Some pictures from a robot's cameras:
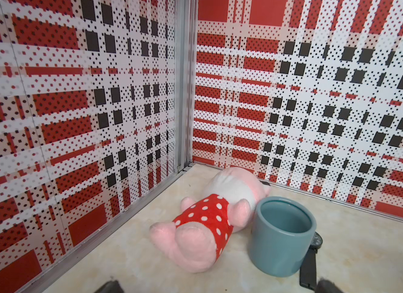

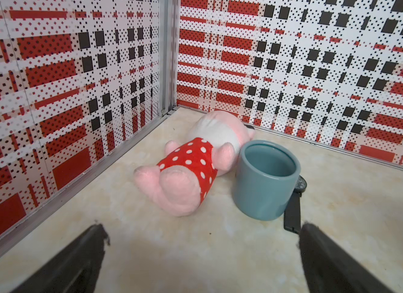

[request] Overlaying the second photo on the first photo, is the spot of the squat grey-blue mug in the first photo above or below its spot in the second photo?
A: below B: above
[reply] A
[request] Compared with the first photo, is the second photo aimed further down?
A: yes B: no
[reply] A
